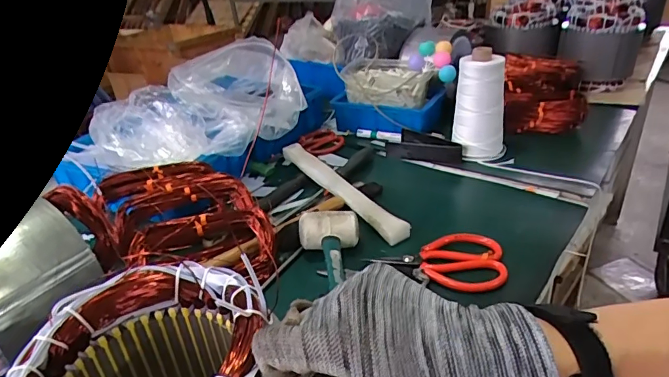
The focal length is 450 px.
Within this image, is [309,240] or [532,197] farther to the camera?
[532,197]

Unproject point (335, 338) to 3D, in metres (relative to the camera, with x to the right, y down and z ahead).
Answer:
(0.000, 0.071, 0.216)

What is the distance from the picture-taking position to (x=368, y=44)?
873mm

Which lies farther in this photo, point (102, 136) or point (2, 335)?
point (102, 136)

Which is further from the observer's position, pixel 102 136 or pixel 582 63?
pixel 582 63

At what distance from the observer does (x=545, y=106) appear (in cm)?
79.8

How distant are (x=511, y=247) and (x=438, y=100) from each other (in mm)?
356

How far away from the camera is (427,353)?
0.221 meters

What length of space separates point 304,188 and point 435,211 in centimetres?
20.9

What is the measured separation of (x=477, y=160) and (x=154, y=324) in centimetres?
58.1

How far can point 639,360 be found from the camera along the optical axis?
25.1 centimetres

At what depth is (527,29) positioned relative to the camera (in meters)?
1.005

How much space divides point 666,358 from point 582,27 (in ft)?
3.642

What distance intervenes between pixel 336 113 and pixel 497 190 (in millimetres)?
363

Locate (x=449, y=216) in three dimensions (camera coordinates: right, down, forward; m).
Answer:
(0.163, 0.040, 0.644)

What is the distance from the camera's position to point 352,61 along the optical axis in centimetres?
92.3

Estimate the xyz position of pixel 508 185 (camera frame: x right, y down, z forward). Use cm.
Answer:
(25.7, -0.4, 67.0)

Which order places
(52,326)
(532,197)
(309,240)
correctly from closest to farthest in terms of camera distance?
(52,326) < (309,240) < (532,197)

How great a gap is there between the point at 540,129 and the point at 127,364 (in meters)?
0.751

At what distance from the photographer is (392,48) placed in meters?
0.890

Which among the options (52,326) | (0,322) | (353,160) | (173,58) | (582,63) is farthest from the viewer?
(173,58)

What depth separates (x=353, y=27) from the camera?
90.9cm

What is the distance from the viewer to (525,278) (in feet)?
1.717
